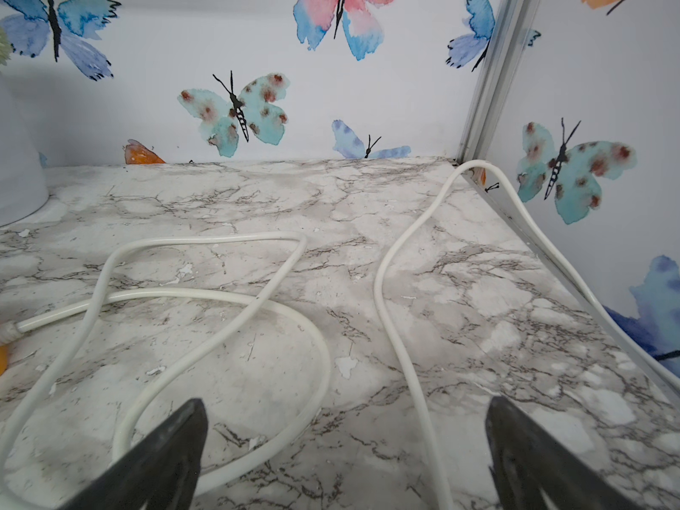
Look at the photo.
Tell me the distance between the camera and the surface at (328, 239). No need to be exact.
Answer: Its depth is about 30 centimetres.
Checking: how far is the surface at (626, 459) from my camera right now? No need to be exact.
Answer: Somewhere near 16 centimetres.
Compute the depth difference, the surface at (405, 296) minus the surface at (66, 440). No need to be exact.
Answer: 9 centimetres behind.
If you measured straight from the surface at (328, 239) to the surface at (141, 198) with a ruler, what would you get? No need to be exact.
Answer: Around 23 centimetres.
